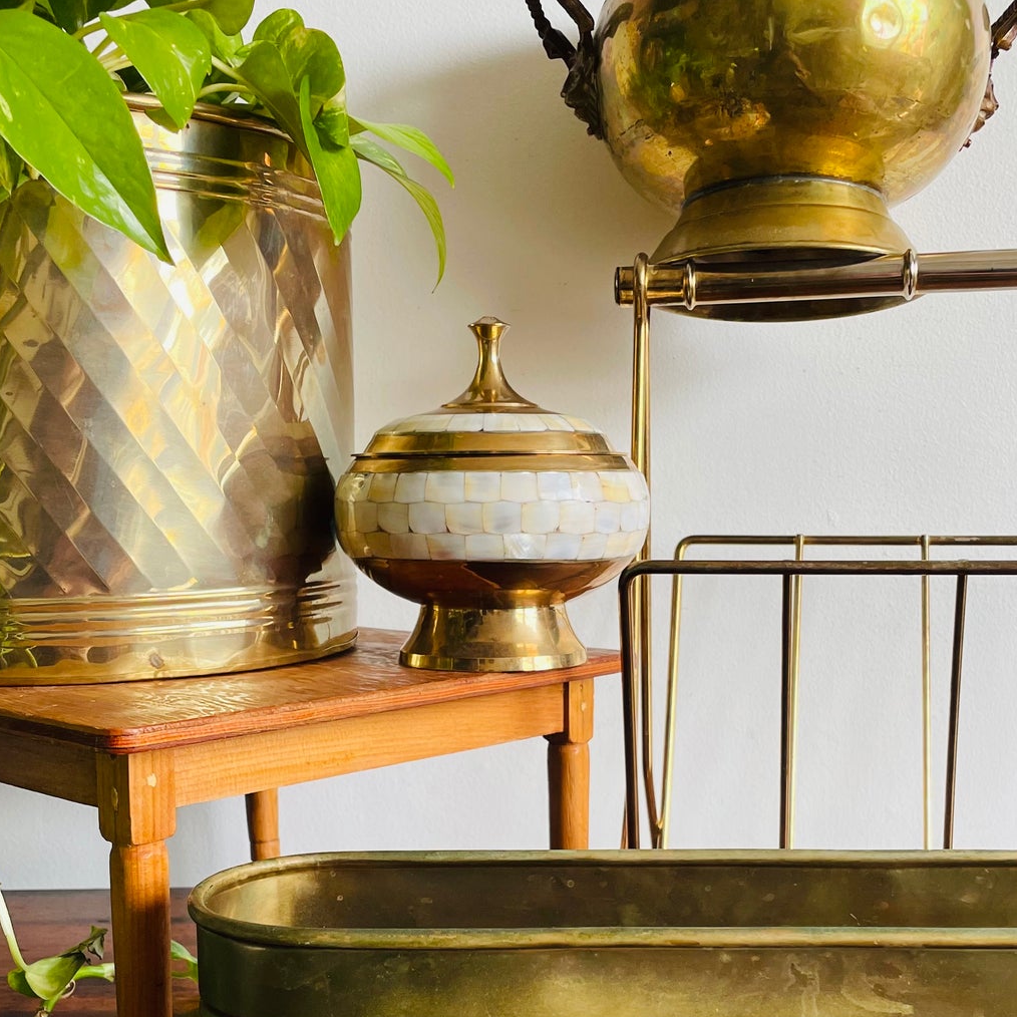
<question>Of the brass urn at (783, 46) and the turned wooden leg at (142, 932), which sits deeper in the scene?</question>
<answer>brass urn</answer>
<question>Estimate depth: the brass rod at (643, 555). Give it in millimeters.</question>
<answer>806</answer>
